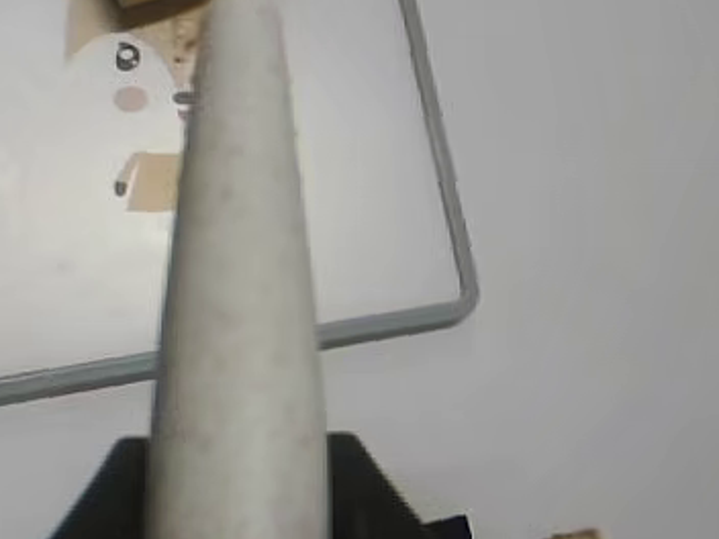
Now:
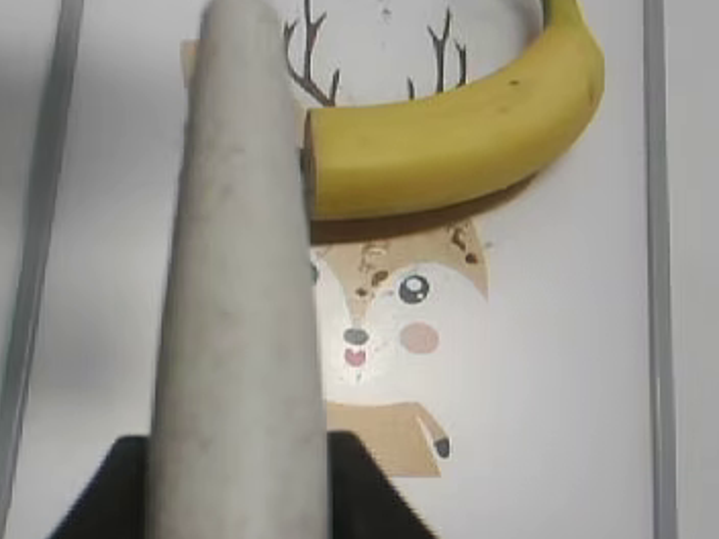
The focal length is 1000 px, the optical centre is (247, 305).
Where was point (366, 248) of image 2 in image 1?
[174, 22]
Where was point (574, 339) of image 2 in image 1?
[353, 62]
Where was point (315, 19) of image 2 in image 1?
out of view
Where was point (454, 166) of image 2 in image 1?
out of view
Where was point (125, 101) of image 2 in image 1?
out of view
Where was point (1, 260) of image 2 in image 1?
out of view
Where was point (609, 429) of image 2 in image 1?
[393, 126]
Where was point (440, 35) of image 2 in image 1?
out of view
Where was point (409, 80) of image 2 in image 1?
out of view
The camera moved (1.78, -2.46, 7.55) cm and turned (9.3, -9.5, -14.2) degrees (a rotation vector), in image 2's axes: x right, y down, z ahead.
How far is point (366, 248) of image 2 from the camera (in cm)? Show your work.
Same point in image 1: (174, 22)
Lens distortion: small
Corrected for the turn = (174, 22) rotated by (-9.3, 9.5, 14.2) degrees = (389, 200)
Disparity in y = 200 - 248 = -48 px
Pixels from centre = 200 - 305 = -105 px
Depth = (focal length × move down - pixels from centre × move ahead) / disparity = (1000 × (-2.46) - (-105) × 7.55) / (-48) = (-2460 - (-792.75)) / (-48) = -1667.25 / (-48) = 34.7 cm
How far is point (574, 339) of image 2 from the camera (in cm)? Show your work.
Same point in image 1: (353, 62)
Lens distortion: small
Corrected for the turn = (353, 62) rotated by (-9.3, 9.5, 14.2) degrees = (557, 276)
Disparity in y = 276 - 339 = -63 px
Pixels from centre = 276 - 305 = -29 px
Depth = (focal length × move down - pixels from centre × move ahead) / disparity = (1000 × (-2.46) - (-29) × 7.55) / (-63) = (-2460 - (-218.95)) / (-63) = -2241.05 / (-63) = 35.6 cm
